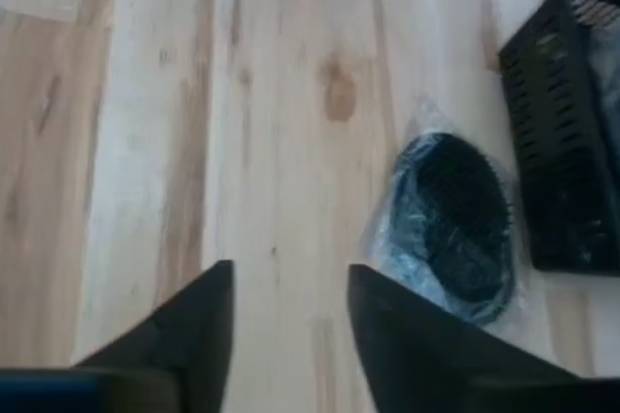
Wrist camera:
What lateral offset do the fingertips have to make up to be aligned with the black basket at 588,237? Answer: Roughly 13.6 centimetres right.
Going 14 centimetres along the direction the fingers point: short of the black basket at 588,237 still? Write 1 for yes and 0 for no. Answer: 0
